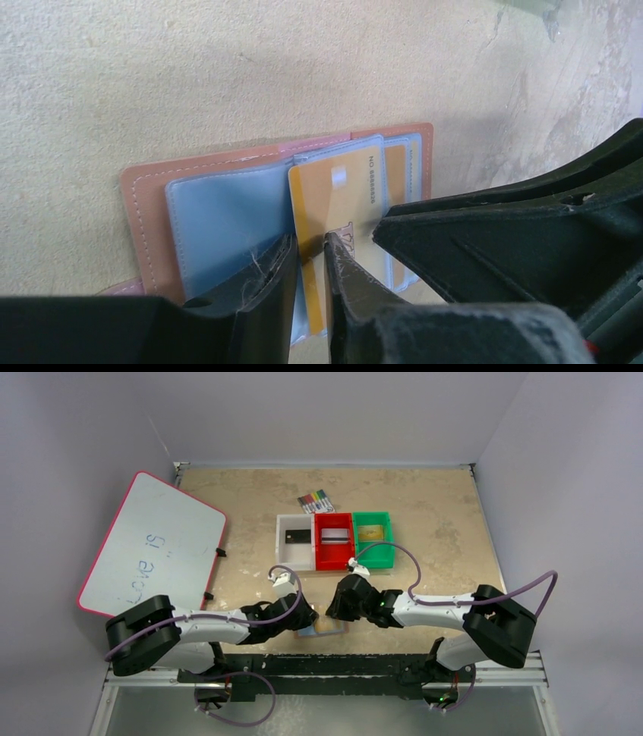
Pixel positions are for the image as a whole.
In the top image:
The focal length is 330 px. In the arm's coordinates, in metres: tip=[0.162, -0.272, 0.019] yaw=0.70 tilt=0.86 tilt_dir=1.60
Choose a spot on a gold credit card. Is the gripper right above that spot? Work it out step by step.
Gold credit card: pixel (341, 197)
Going straight down, the gripper lands at: (304, 237)
Gap right in the picture ≈ 0.021 m
Gap up in the picture ≈ 0.017 m
Picture right, in the arm's axes = (cos(yaw), sin(yaw)) = (cos(0.70), sin(0.70)) = (0.765, 0.644)
Picture up, in the arm's axes = (-sin(yaw), cos(yaw)) = (-0.644, 0.765)
Move = gap right · picture right + gap up · picture up = 0.021 · (0.765, 0.644) + 0.017 · (-0.644, 0.765) = (0.005, 0.027) m
Target = tip + move = (0.162, -0.272) + (0.005, 0.027) = (0.167, -0.245) m
Distance to move = √(0.005² + 0.027²) = 0.027 m
Lined up (within 0.02 m)? 0.027 ≥ 0.02, so no
